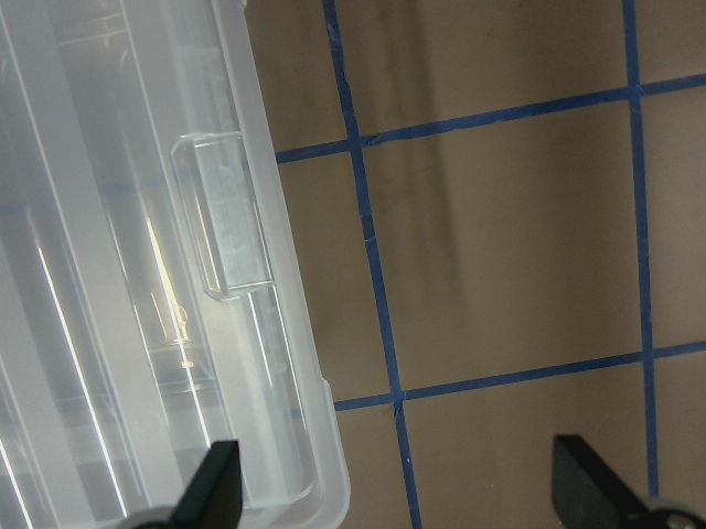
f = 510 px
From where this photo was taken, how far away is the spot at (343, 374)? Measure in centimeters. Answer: 48.3 cm
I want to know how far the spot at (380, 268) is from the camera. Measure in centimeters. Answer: 46.0 cm
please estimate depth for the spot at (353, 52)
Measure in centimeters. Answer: 41.9 cm
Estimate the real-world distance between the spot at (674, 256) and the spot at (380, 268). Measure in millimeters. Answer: 264 mm
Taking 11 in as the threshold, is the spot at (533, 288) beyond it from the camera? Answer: yes
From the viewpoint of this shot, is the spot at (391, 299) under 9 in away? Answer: no
